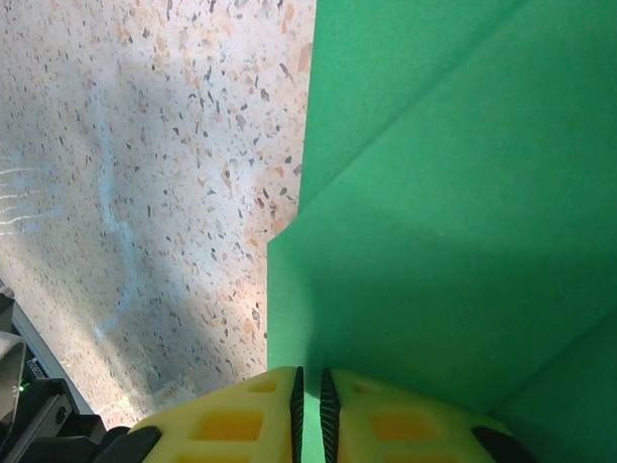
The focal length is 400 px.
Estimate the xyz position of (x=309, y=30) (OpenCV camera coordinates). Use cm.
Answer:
(0.0, -3.6, 7.1)

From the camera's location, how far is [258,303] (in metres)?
0.104

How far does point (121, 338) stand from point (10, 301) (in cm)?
9.2

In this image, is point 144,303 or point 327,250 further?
point 144,303

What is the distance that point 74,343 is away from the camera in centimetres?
25.1

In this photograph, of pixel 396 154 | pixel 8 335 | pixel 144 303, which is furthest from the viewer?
pixel 144 303

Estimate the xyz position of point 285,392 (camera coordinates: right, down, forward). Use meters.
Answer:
(-0.004, 0.030, 0.074)

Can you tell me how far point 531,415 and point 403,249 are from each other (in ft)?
0.105

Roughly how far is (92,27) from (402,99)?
114mm

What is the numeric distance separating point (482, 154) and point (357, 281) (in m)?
0.033

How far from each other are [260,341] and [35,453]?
84mm

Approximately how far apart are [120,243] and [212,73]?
9.2cm

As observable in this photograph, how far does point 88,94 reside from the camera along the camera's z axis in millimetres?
140

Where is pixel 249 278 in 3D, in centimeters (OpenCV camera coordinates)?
(-1.5, 1.2, 10.4)

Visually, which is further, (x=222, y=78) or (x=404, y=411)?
(x=222, y=78)

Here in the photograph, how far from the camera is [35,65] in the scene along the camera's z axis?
0.167 meters

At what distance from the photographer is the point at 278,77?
0.260ft

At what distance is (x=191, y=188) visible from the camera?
0.111 m

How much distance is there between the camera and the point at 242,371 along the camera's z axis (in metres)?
0.119

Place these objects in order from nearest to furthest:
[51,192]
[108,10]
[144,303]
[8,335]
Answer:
[8,335] → [108,10] → [144,303] → [51,192]

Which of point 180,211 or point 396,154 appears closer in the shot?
point 396,154

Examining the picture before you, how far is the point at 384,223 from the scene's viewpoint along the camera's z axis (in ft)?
0.226

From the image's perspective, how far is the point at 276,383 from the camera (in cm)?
7.8
